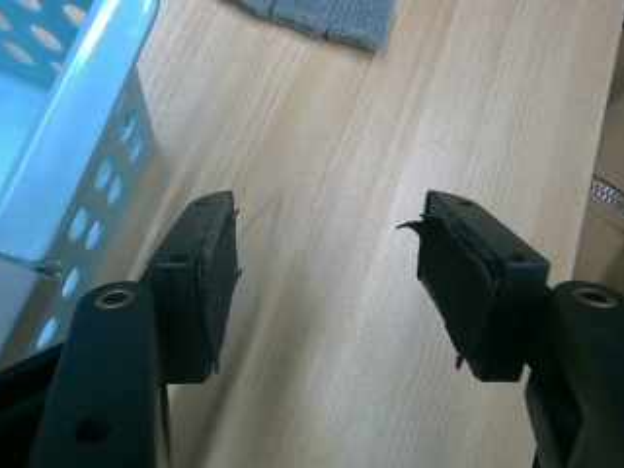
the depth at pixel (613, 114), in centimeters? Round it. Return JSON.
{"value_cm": 22}
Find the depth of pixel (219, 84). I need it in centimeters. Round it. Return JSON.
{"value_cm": 16}
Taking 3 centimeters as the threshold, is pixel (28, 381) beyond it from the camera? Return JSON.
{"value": true}
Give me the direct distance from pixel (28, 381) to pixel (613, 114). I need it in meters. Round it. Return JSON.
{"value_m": 0.27}
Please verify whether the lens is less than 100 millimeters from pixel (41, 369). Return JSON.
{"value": true}
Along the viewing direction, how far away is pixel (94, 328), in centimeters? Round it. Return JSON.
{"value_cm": 6}
